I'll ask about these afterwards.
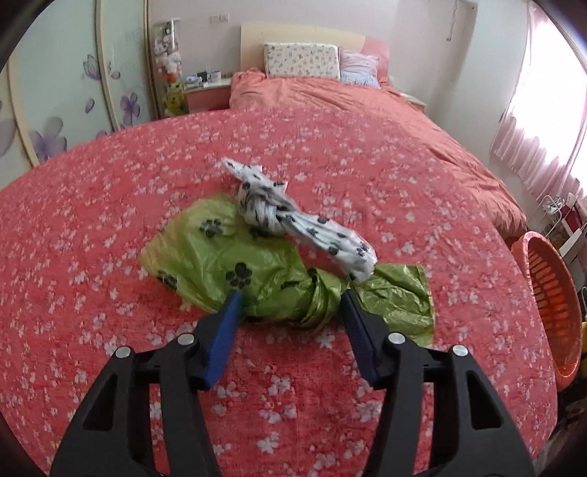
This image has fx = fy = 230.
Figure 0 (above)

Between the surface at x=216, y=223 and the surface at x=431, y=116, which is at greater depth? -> The surface at x=431, y=116.
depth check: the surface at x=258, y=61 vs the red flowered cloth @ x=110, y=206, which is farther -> The surface at x=258, y=61.
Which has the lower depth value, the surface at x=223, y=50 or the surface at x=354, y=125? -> The surface at x=354, y=125.
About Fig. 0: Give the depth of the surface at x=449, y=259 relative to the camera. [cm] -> Around 15.8 cm.
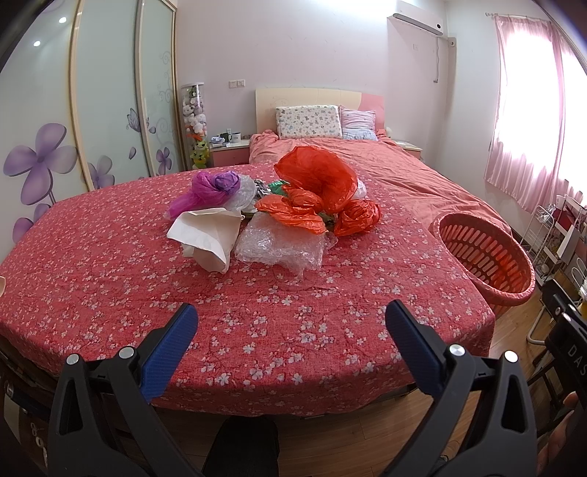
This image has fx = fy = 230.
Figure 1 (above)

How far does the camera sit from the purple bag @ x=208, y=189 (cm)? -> Around 31.7 cm.
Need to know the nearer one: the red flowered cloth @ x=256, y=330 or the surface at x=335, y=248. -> The red flowered cloth @ x=256, y=330.
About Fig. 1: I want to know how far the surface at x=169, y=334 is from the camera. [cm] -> Around 7.8 cm.
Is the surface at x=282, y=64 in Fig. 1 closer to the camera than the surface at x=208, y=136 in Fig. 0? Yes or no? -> No.
